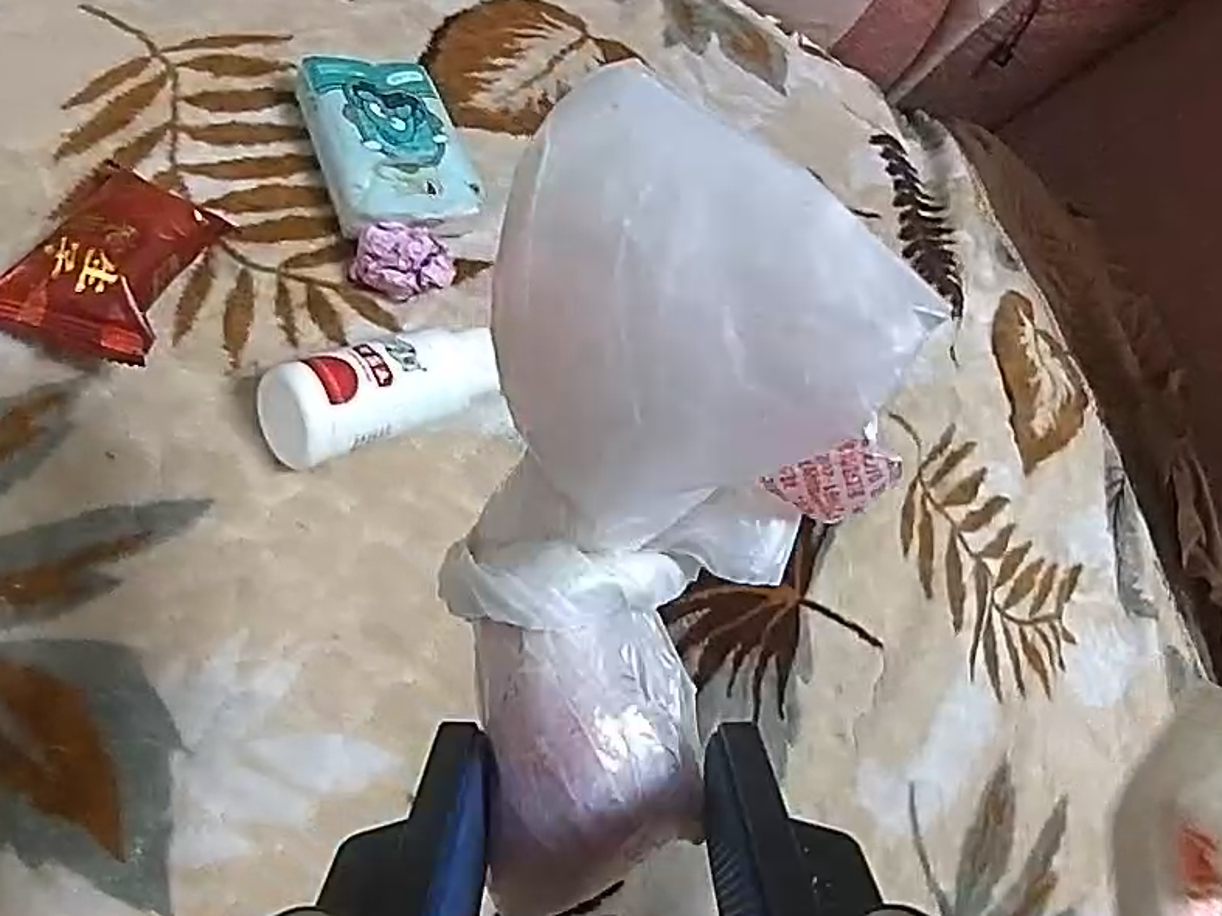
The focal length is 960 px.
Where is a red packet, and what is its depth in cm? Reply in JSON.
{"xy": [101, 267], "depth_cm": 22.5}
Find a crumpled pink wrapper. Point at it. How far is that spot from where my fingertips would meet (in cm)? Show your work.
Where the fingertips would meet: pixel (598, 753), depth ≈ 13.1 cm
Crumpled pink wrapper: pixel (402, 260), depth ≈ 29.9 cm
Forward = object depth - fingertip depth = 29.9 - 13.1 = 16.8 cm
Right of the fingertips ≈ -6.4 cm
Down from the fingertips ≈ -11.4 cm
Total distance = √(forward² + right² + down²) = √(16.8² + (-6.4)² + (-11.4)²) = 21.3 cm
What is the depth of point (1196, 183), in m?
0.651
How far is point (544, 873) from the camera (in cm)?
11.4
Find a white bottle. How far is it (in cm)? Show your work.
Position in the image: (373, 399)
Edges: (362, 342), (391, 437)
Span in the image = √((391 - 362)² + (437 - 342)²) = 99 px
True span ≈ 2.8 cm
Distance from the camera = focal length × true span / span in the image = 960 × 2.8 / 99 = 27.2 cm
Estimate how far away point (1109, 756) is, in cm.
41.6
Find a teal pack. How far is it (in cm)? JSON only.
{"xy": [388, 140], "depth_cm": 31.7}
